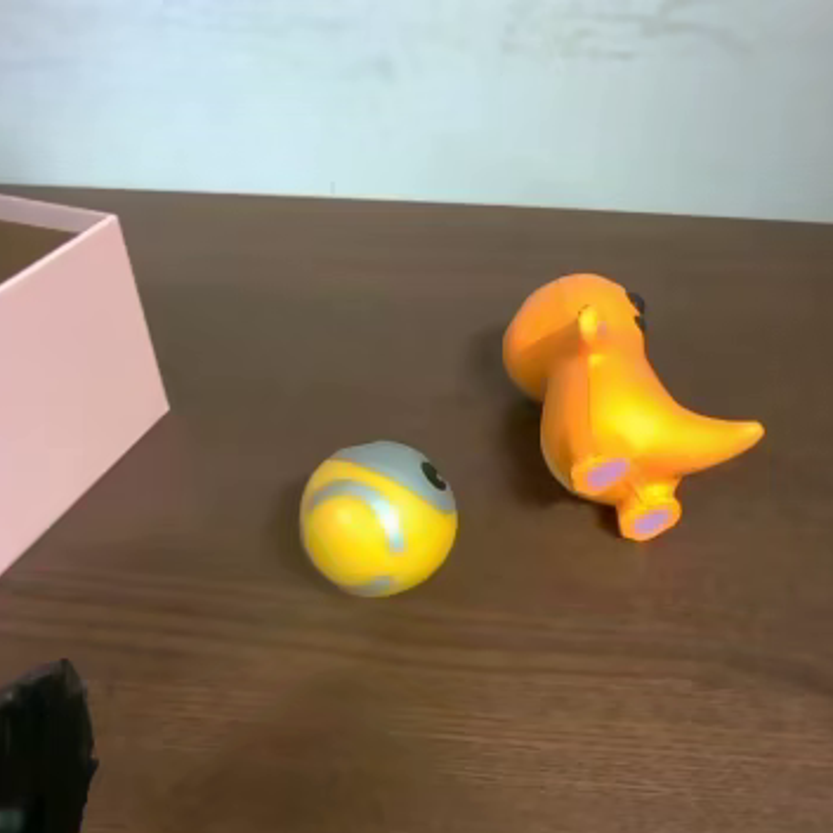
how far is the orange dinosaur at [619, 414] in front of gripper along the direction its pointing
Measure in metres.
0.211 m
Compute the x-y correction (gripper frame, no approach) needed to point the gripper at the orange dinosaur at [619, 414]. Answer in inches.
Right by 2.5 in, down by 2.1 in
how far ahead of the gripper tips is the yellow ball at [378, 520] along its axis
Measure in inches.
6.5 in
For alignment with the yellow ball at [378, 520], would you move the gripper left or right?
Left
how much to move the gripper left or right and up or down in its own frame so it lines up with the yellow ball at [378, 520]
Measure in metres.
Left by 0.030 m, down by 0.076 m
